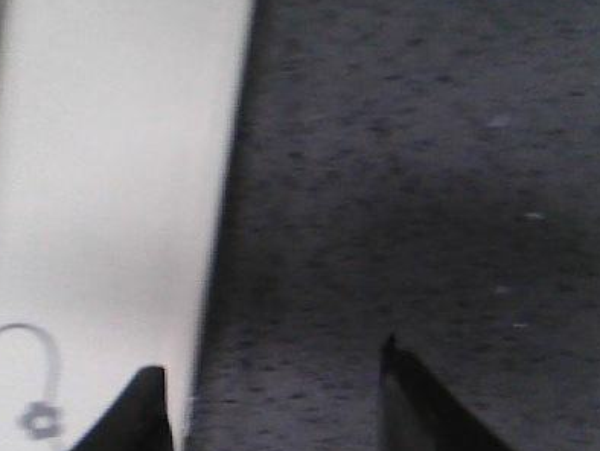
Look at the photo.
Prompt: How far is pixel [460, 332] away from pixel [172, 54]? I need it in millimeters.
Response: 121

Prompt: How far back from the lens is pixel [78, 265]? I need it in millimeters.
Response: 217

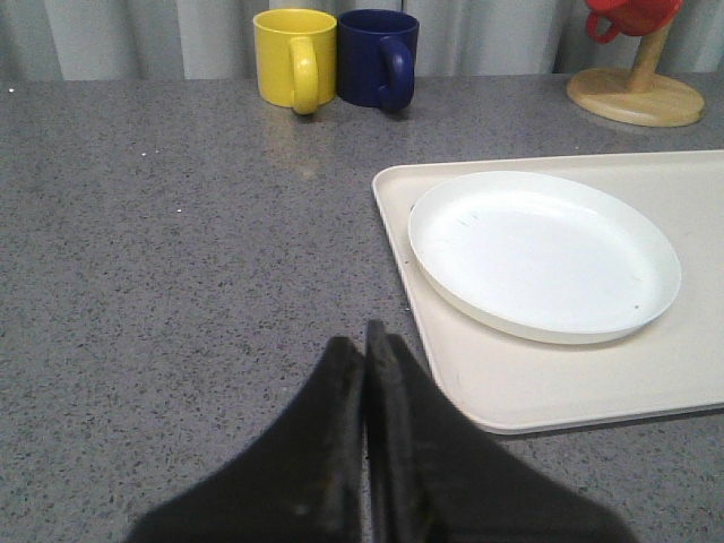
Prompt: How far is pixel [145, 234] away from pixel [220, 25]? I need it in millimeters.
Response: 326

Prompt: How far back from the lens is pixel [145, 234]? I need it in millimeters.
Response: 415

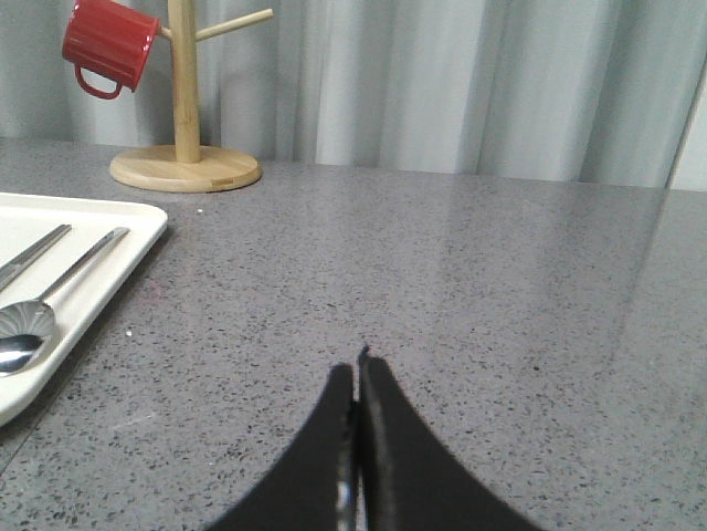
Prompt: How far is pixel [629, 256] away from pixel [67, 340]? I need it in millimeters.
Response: 428

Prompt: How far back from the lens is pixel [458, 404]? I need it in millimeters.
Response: 266

